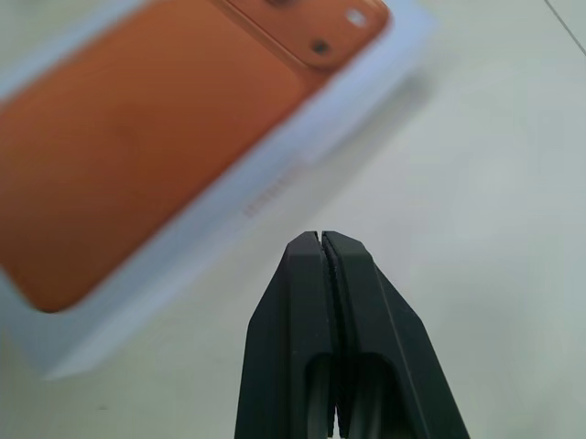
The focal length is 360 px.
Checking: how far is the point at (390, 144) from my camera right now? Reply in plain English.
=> The point at (390, 144) has a depth from the camera of 188 mm.
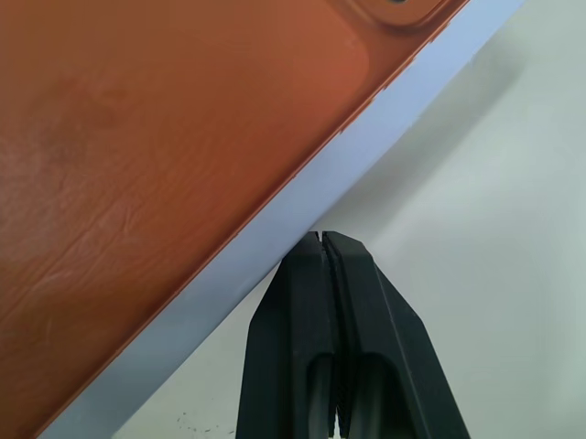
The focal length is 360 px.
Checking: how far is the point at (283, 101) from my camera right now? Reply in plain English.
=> The point at (283, 101) has a depth from the camera of 84 mm.
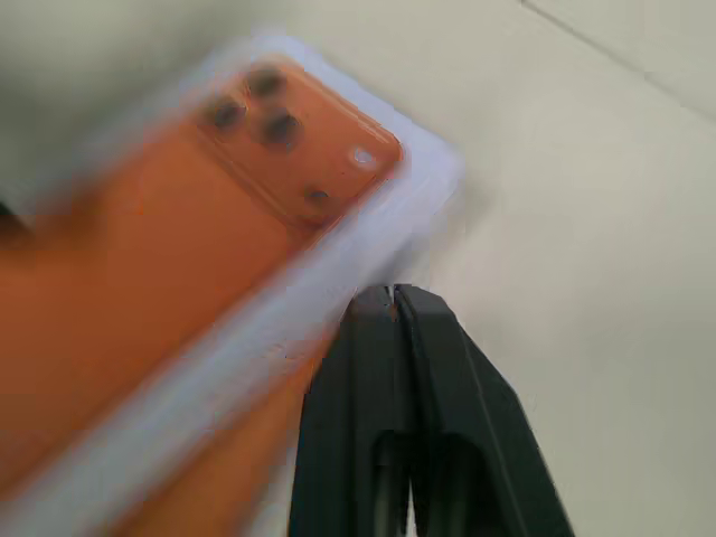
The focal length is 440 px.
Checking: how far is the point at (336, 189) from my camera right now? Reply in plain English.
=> The point at (336, 189) has a depth from the camera of 134 mm.
